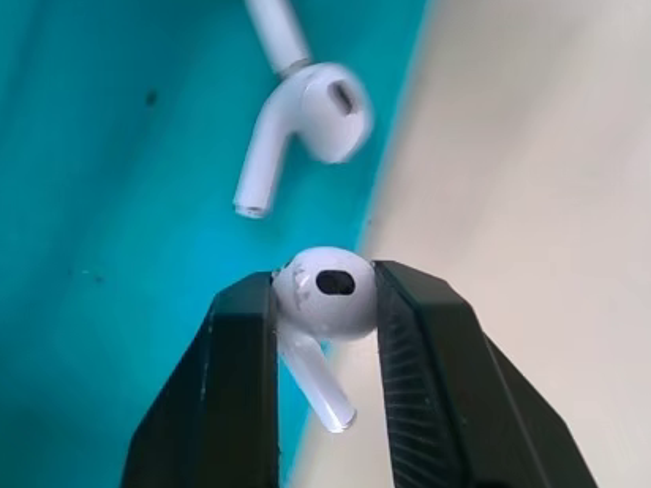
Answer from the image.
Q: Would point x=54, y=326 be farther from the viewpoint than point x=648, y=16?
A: No.
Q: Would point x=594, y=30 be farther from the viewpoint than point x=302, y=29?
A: Yes.
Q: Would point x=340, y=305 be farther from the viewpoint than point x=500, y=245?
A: No.
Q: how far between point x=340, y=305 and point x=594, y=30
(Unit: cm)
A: ~11.1 cm.
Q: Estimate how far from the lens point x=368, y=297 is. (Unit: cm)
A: ~9.8 cm.
